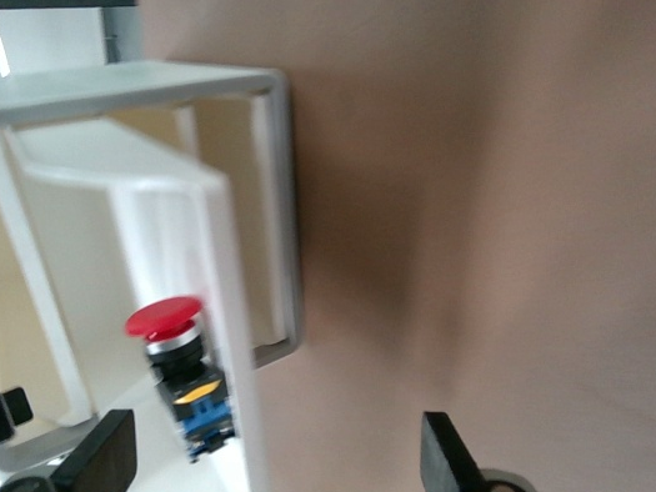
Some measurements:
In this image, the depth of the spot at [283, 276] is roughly 0.473 m.
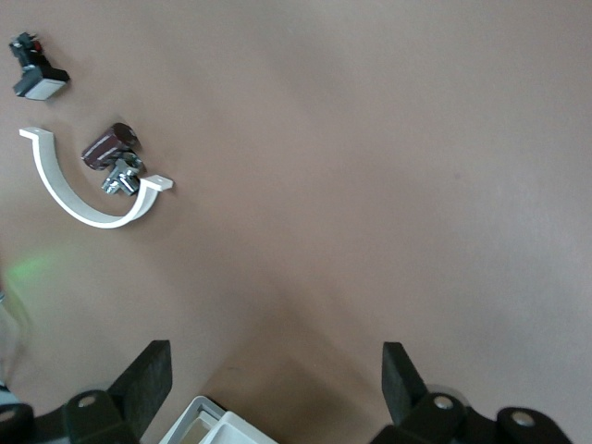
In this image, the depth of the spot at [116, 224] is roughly 0.432 m.
